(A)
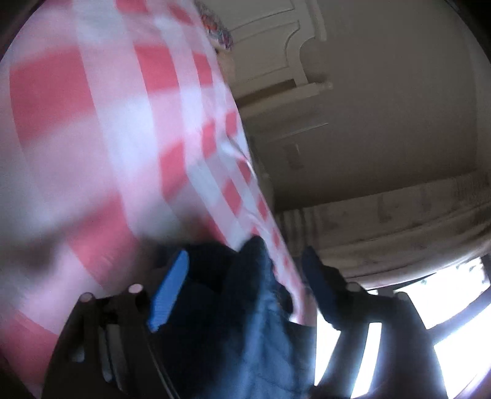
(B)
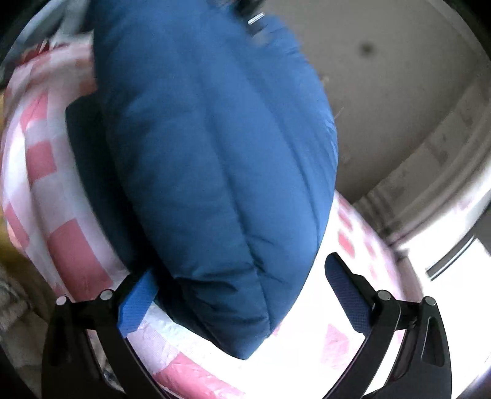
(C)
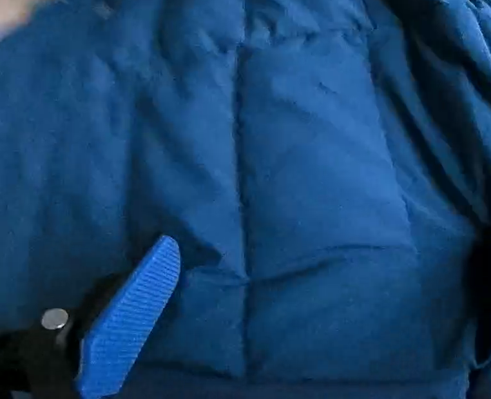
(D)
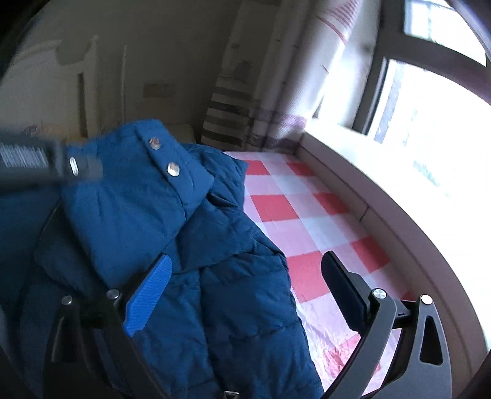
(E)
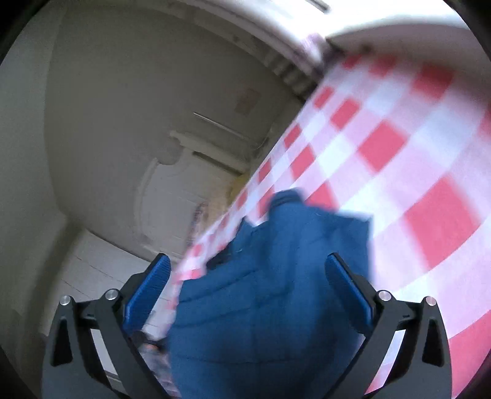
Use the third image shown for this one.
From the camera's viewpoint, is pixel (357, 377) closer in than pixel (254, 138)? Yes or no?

Yes.

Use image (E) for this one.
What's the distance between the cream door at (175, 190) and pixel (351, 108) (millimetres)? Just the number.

1353

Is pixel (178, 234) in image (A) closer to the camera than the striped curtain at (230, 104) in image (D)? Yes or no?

Yes.

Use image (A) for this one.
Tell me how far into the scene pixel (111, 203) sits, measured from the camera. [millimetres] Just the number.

117

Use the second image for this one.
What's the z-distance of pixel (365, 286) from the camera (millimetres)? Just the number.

69

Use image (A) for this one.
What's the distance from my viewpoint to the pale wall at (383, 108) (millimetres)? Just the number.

782

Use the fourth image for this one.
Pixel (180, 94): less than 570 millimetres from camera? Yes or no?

No.

